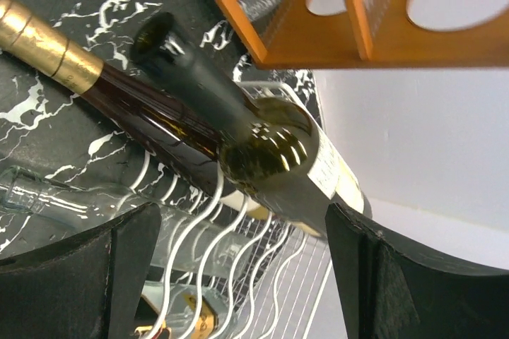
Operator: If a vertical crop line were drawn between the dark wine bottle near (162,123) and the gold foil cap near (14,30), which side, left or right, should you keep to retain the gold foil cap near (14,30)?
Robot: left
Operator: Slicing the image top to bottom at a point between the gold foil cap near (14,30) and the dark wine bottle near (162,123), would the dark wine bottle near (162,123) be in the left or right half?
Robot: right
